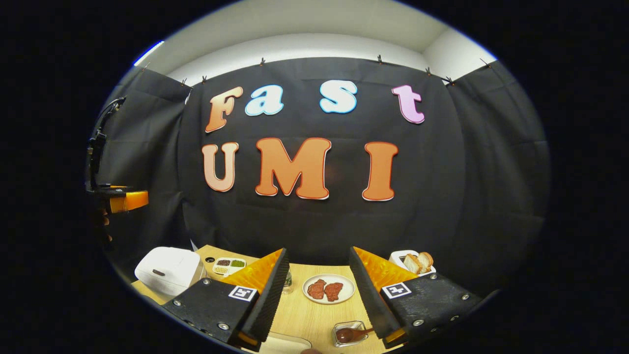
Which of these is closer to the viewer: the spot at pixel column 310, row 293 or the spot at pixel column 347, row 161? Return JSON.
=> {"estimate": "spot at pixel column 310, row 293"}
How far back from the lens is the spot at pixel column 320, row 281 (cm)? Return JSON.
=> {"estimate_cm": 50.5}
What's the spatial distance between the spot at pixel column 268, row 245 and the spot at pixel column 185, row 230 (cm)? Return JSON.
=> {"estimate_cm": 79.2}
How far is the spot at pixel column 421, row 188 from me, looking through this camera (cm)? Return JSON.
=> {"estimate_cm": 66.6}
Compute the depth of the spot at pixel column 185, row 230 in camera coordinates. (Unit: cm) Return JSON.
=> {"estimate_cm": 87.6}
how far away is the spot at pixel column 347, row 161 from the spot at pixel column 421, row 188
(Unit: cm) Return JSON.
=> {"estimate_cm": 41.4}
